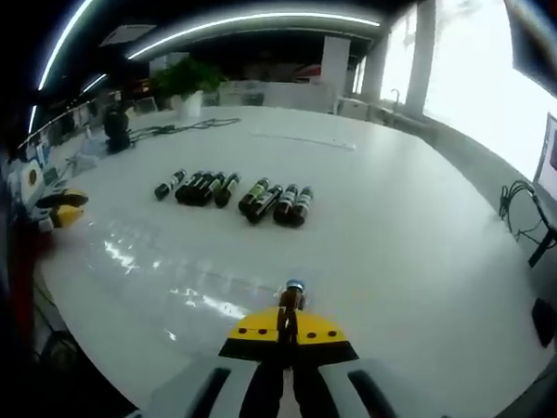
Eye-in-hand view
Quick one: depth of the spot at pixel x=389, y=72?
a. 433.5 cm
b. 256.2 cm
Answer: b
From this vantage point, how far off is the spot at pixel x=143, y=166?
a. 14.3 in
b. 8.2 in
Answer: a
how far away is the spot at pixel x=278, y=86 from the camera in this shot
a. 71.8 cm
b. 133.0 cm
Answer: b
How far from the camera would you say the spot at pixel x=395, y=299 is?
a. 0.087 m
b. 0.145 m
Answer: b
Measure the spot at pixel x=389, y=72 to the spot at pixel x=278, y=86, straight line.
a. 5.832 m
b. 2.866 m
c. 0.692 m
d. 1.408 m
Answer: b
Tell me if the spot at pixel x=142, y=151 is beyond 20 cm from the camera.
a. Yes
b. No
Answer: a
